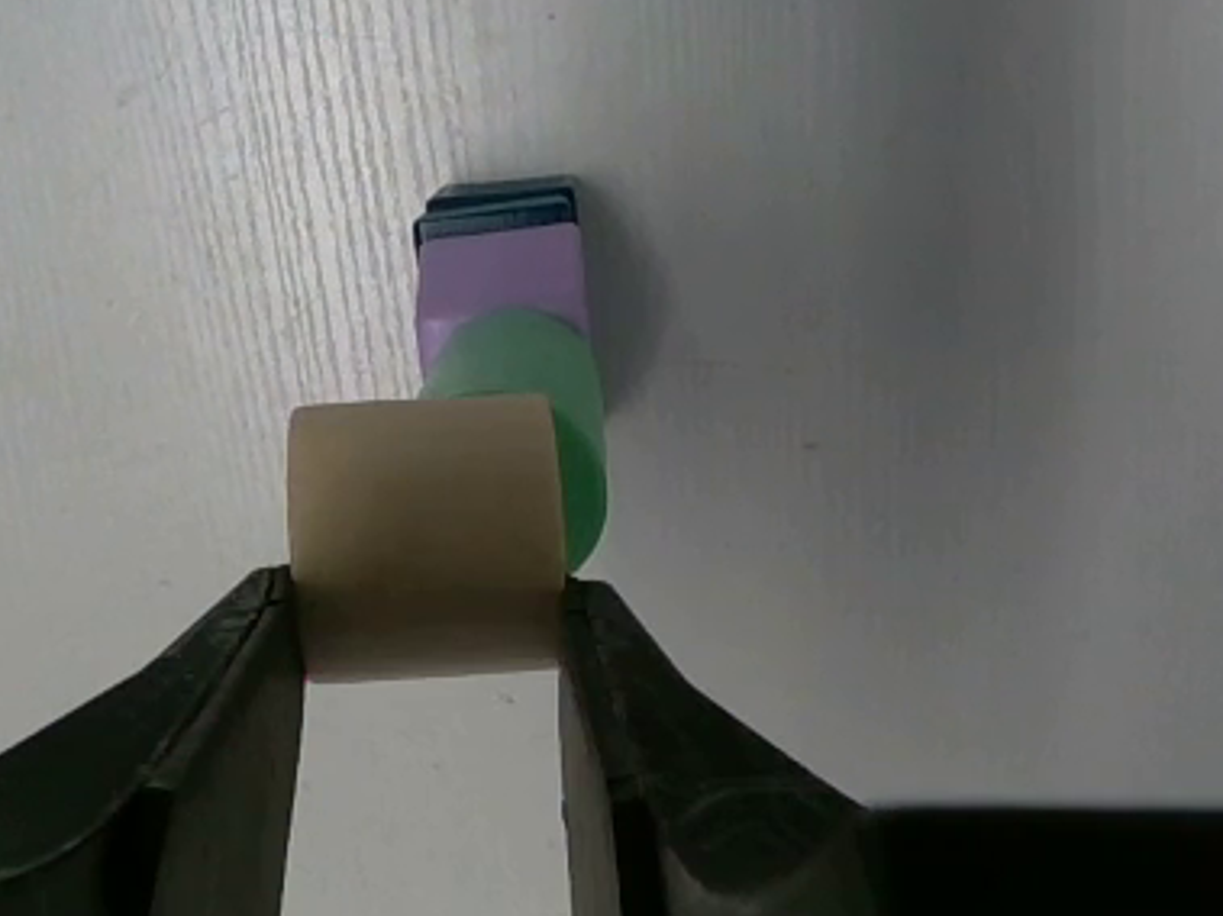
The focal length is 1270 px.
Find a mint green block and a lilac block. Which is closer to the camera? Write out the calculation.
Mint green block: pixel (508, 353), depth ≈ 20.3 cm
Lilac block: pixel (492, 272), depth ≈ 22.8 cm
Comparison: 20.3 < 22.8
Answer: mint green block
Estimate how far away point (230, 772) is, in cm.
10.4
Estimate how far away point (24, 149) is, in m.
0.284
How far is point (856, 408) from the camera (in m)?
0.286
